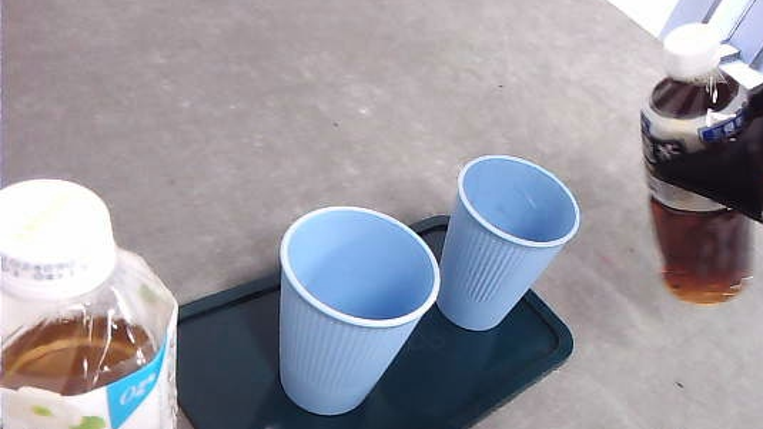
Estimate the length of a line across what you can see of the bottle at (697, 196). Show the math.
Physical size ≈ 20.1 cm
Endpoints: (689, 24), (702, 302)
Apparent size = √((702 - 689)² + (302 - 24)²) = 278 px
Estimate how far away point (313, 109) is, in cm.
58.7
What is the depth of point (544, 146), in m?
0.677
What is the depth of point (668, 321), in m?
0.564
